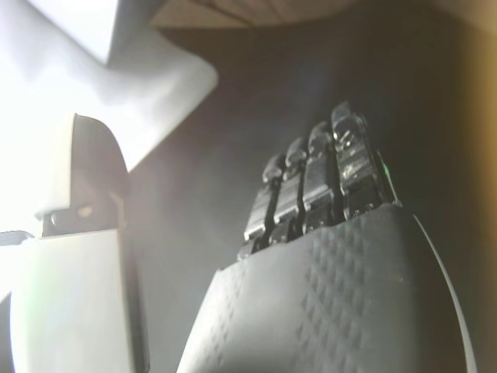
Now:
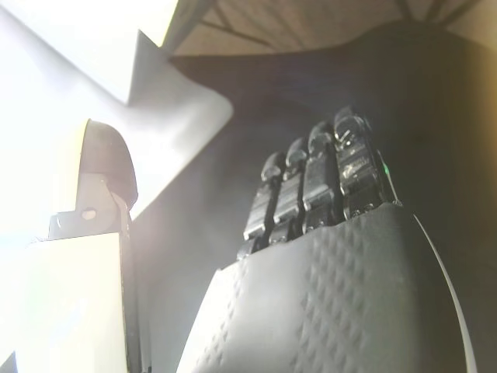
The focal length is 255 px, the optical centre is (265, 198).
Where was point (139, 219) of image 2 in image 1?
hidden
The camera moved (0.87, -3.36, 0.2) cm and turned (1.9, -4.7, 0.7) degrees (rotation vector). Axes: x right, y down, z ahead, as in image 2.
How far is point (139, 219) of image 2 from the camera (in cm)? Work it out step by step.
In image 1: hidden, so can't triangulate
Depth ≈ 39.9 cm
